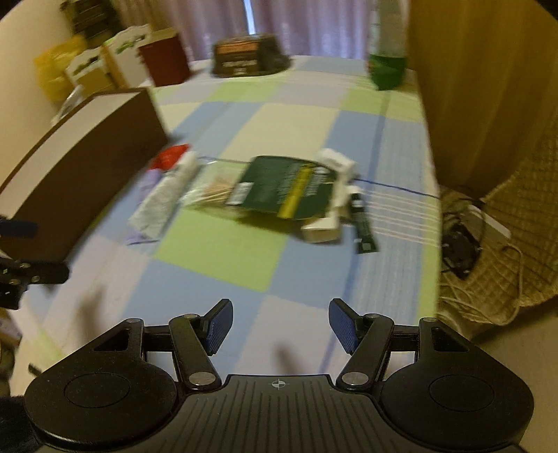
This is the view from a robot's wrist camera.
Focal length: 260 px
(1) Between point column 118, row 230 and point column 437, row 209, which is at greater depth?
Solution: point column 118, row 230
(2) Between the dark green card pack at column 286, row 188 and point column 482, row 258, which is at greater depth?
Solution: point column 482, row 258
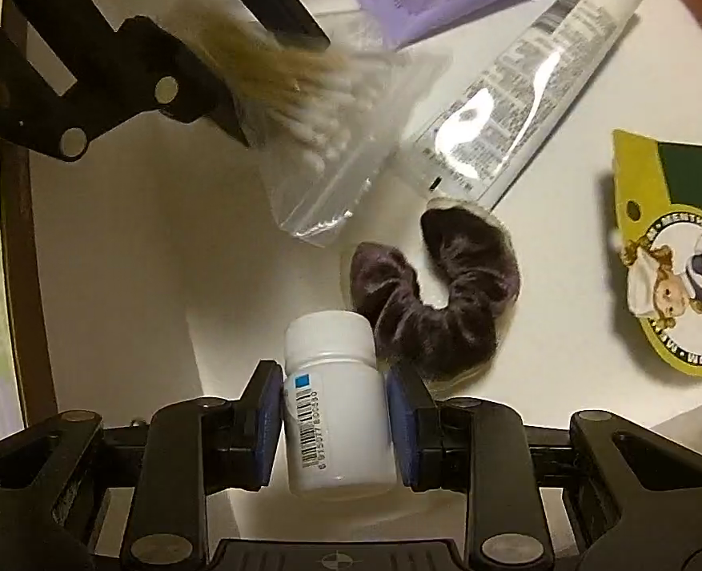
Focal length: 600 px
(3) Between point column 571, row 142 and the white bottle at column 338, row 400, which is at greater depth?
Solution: point column 571, row 142
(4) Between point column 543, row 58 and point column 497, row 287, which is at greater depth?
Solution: point column 543, row 58
